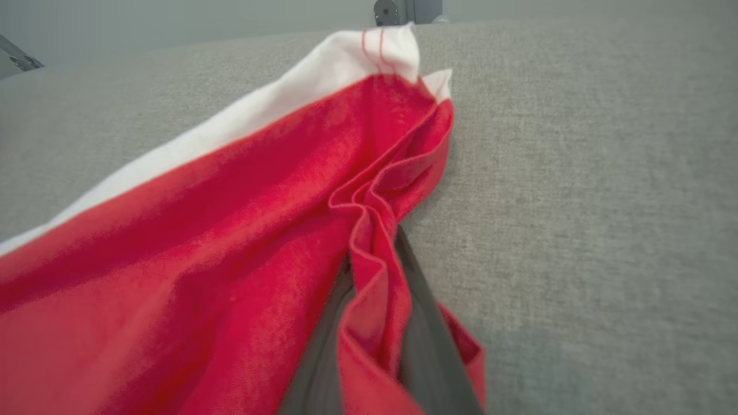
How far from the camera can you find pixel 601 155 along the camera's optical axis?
94 millimetres

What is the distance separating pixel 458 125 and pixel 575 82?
5.2 centimetres

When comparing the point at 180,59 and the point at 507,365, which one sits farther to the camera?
the point at 180,59

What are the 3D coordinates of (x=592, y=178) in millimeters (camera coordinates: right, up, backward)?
(74, 9, -91)

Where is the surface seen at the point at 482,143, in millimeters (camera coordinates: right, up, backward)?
(43, 24, -106)

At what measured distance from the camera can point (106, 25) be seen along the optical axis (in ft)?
1.71

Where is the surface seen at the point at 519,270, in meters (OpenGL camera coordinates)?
(0.044, -0.019, -0.082)

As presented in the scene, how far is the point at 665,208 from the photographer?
83mm

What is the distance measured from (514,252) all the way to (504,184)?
24 mm

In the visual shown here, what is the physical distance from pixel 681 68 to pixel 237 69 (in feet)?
0.70

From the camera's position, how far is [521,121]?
108 millimetres

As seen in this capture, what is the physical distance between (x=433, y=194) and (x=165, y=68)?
0.20 metres

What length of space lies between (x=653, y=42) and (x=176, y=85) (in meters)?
0.25

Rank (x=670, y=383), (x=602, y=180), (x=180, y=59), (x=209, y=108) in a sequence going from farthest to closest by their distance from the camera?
(x=180, y=59) > (x=209, y=108) > (x=602, y=180) > (x=670, y=383)

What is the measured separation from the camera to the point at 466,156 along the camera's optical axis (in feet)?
0.34

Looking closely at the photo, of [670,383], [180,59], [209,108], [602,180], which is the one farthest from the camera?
[180,59]

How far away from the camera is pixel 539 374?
7.1cm

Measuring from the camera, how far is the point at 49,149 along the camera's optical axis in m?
0.17

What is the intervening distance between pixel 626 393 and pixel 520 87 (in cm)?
10.8

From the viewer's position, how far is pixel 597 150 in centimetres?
9.6

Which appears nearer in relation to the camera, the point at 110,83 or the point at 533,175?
the point at 533,175

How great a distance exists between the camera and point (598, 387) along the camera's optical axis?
0.07 m
